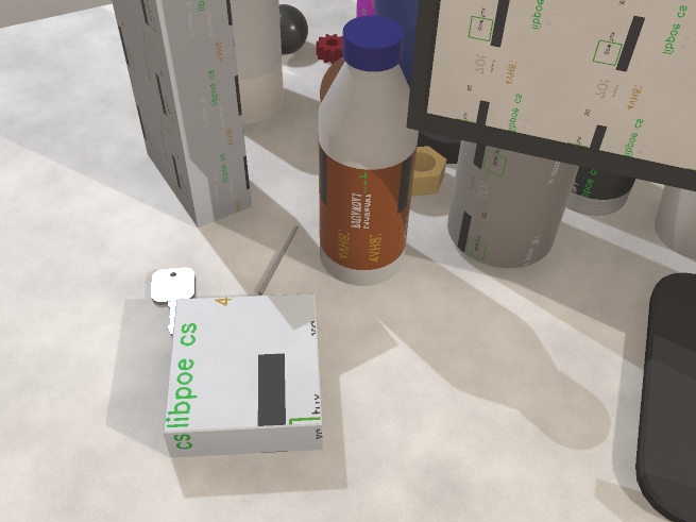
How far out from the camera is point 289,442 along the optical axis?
1.271 feet

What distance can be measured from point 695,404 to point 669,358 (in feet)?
0.10

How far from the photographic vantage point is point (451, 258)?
489 millimetres

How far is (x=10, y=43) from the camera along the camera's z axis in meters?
0.65

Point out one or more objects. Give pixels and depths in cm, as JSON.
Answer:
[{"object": "box", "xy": [243, 376], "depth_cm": 39.4}, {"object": "gear", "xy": [329, 48], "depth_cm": 62.9}, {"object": "key", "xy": [172, 288], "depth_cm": 46.4}]

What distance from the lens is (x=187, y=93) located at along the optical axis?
0.43 m

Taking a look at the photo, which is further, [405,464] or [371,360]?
[371,360]

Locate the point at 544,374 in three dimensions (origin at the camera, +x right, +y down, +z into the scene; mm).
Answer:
(113, 65, 431)

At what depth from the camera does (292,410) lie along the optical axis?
14.98 inches

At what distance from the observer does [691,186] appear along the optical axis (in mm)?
326

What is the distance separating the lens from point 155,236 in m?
0.50

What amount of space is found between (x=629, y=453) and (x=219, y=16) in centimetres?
32.0

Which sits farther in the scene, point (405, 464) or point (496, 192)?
point (496, 192)

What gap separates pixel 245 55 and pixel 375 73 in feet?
0.62

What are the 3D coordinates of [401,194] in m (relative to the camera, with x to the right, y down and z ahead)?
(0.030, -0.038, 0.425)

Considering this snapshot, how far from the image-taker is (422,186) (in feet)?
1.72

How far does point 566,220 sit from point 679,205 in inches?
2.85
